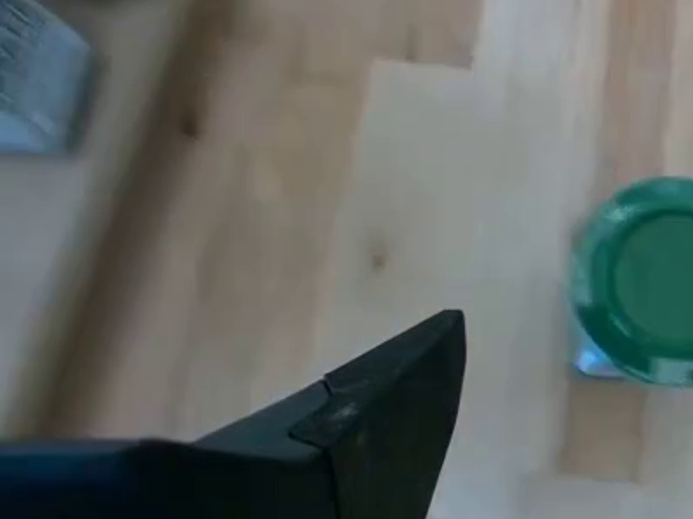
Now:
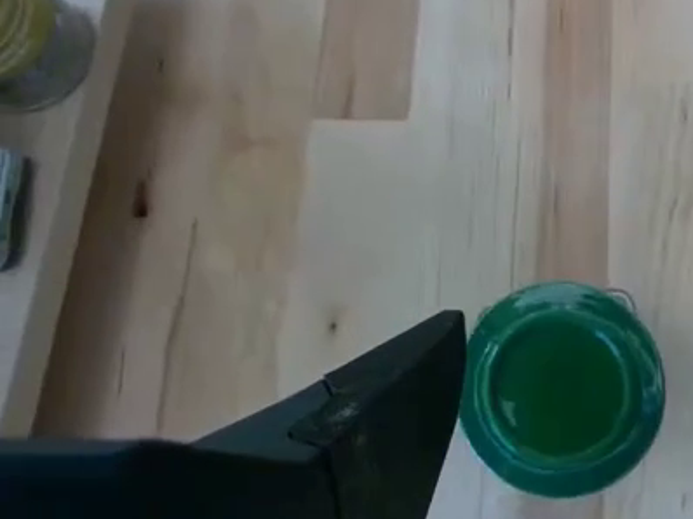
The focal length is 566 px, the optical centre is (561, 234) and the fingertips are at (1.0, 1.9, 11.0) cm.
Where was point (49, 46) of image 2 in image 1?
out of view
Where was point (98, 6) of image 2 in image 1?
out of view
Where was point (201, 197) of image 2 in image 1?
[254, 123]
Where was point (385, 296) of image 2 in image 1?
[434, 238]
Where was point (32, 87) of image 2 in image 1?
out of view
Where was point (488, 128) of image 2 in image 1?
[549, 85]
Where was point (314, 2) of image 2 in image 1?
out of view
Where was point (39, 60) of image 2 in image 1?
out of view
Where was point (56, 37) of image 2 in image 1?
out of view
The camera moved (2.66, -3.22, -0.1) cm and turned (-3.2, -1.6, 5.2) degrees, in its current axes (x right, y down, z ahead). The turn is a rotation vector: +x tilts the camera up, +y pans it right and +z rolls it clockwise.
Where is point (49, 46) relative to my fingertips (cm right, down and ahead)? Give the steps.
Match in image 1: out of view, so can't triangulate
Depth by eye ≈ 19.1 cm
Right of the camera ≈ -17.5 cm
Down from the camera ≈ -6.4 cm
Offset = (right, down, depth) - fingertips = (-17.5, -6.4, 19.1) - (1.0, 1.9, 11.0) = (-18.5, -8.3, 8.1) cm
Between the fingers? no
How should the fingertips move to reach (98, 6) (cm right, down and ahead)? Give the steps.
Match in image 1: out of view, so can't triangulate
Depth by eye ≈ 21.0 cm
Right of the camera ≈ -17.4 cm
Down from the camera ≈ -8.6 cm
Offset = (right, down, depth) - fingertips = (-17.4, -8.6, 21.0) - (1.0, 1.9, 11.0) = (-18.4, -10.5, 10.0) cm
Between the fingers? no
